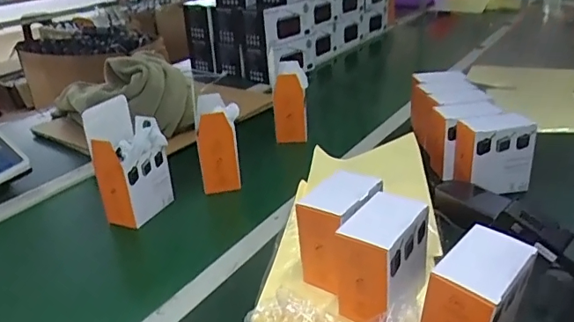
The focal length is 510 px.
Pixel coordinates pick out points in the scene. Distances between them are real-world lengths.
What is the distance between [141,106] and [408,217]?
661 mm

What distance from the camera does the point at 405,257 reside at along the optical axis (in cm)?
54.0

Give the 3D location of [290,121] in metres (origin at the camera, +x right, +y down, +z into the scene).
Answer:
(0.006, -0.081, 1.052)

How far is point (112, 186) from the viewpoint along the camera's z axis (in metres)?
0.773

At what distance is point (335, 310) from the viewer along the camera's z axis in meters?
0.585

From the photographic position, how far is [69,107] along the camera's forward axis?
3.657ft

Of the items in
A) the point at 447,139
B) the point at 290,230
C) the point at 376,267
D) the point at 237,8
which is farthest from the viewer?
the point at 237,8

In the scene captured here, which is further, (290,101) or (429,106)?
(290,101)

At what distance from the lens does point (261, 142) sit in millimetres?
1083

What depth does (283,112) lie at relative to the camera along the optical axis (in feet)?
3.430

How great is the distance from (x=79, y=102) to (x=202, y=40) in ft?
1.796

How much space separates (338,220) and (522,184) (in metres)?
0.408

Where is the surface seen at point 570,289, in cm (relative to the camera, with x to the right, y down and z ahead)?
(30.0, 13.6, 54.1)

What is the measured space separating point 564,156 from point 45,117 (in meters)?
1.186

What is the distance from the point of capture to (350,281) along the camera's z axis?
546 mm

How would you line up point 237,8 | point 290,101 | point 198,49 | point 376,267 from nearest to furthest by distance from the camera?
point 376,267
point 290,101
point 237,8
point 198,49

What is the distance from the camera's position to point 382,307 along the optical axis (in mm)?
538

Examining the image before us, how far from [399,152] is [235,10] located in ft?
2.385

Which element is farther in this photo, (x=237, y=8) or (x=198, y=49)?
(x=198, y=49)

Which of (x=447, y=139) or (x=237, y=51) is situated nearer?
(x=447, y=139)

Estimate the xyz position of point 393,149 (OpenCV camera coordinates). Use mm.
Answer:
(186, -21, 889)

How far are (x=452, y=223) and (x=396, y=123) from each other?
395mm

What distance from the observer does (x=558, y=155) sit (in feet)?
3.402
